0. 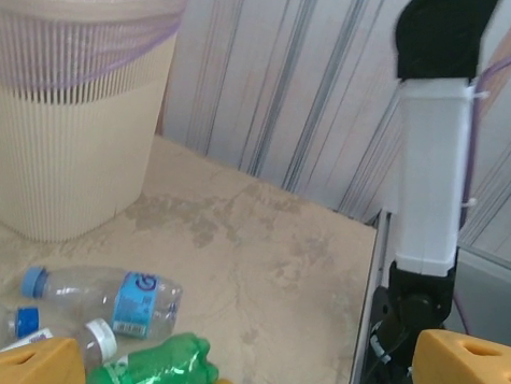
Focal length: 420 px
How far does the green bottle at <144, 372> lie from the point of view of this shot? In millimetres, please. 353 mm
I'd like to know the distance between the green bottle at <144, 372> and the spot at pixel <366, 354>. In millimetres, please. 274 mm
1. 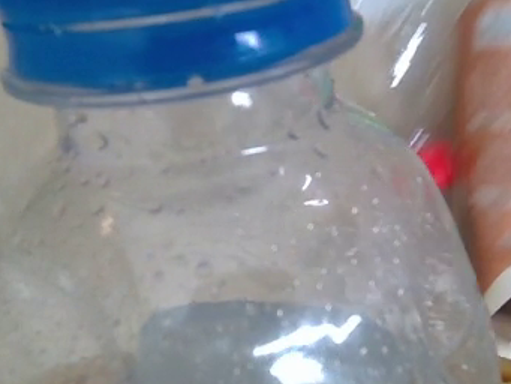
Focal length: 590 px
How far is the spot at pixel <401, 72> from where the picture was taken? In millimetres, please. 287 mm
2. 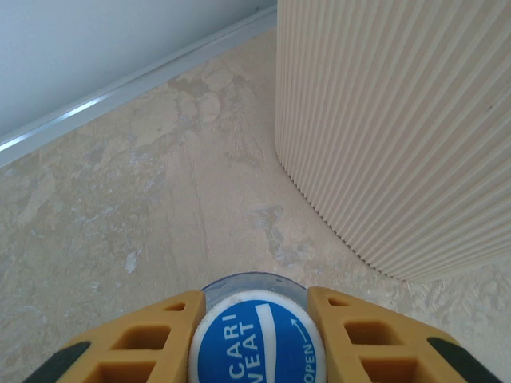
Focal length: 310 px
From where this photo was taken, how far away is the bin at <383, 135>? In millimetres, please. 141 mm
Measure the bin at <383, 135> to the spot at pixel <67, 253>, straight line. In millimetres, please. 241 mm
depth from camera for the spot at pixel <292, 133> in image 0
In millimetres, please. 772 mm
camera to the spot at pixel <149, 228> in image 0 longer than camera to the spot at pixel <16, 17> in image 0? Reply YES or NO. YES
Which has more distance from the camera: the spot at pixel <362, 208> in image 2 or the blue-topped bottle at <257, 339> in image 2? The spot at pixel <362, 208> in image 2
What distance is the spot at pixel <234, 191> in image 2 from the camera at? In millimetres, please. 274 mm
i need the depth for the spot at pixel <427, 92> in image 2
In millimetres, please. 111 mm
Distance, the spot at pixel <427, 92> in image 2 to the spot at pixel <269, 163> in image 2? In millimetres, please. 185 mm
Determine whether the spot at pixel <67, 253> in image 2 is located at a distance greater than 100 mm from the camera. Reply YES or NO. YES
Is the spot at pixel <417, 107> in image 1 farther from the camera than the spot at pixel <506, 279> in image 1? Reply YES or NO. YES
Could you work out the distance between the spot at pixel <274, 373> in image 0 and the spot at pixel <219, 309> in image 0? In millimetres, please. 98 mm
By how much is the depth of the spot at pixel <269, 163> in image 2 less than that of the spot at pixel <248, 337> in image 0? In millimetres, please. 192 mm
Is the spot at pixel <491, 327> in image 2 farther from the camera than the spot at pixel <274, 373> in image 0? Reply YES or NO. NO
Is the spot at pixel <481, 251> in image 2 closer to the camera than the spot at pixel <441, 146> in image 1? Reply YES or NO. YES
